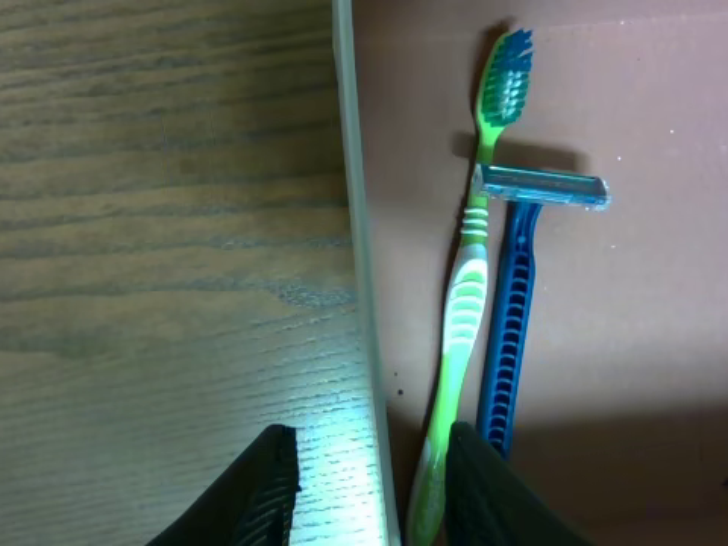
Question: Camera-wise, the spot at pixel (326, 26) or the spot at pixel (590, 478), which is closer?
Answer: spot at pixel (326, 26)

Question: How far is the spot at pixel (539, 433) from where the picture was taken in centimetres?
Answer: 18.3

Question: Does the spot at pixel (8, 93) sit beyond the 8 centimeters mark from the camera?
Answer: Yes.

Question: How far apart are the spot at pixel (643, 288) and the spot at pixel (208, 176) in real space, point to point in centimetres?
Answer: 15.9

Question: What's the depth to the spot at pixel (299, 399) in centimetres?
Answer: 17.9

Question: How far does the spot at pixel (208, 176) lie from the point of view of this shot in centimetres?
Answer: 16.6

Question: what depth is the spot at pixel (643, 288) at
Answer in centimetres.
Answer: 17.8

